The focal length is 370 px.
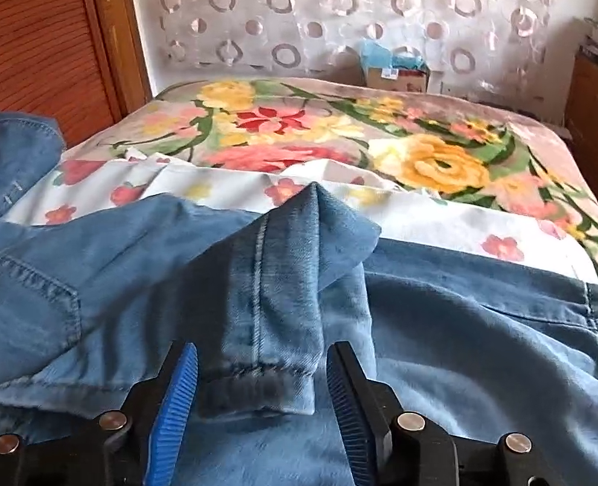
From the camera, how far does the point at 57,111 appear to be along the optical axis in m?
0.880

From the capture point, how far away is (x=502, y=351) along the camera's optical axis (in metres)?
0.160

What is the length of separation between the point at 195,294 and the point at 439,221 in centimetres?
17.3

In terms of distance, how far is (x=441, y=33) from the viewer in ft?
4.832

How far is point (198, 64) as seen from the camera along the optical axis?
1.858 metres

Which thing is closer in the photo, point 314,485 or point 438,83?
point 314,485

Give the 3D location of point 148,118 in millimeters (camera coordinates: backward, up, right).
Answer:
(-1005, 374, -436)

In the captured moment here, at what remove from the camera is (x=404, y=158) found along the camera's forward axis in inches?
32.90

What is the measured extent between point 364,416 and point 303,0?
6.147 ft

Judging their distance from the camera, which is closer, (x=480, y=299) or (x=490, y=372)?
(x=490, y=372)

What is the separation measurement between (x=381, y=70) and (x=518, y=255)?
1510 millimetres

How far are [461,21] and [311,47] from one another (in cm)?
74.5

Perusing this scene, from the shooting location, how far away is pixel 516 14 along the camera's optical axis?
4.139ft

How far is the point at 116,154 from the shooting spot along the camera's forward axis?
79.5 cm

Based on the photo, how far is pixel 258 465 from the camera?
0.115 m

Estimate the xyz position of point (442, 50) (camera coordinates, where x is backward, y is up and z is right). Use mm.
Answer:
(-1517, 902, 690)

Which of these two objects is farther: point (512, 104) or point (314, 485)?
point (512, 104)
